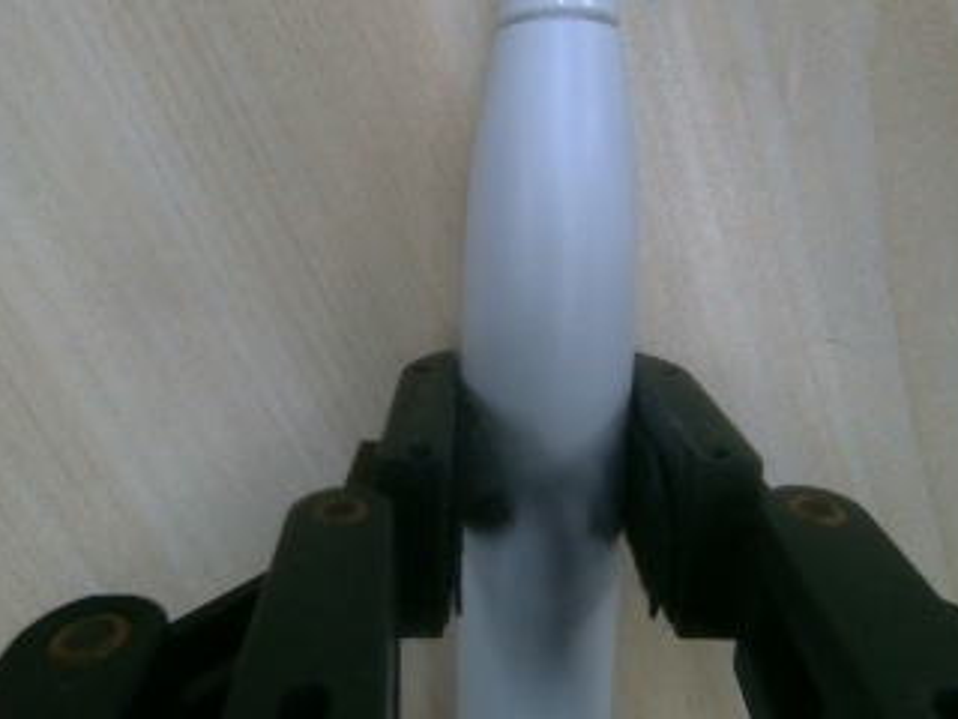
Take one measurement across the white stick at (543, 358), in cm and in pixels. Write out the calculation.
Real size ≈ 2.1 cm
Edges: (461, 357), (629, 361)
Size in pixels = √((629 - 461)² + (361 - 357)²) = 168 px
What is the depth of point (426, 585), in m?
0.070
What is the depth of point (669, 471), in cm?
7.4
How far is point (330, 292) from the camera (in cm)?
10.7
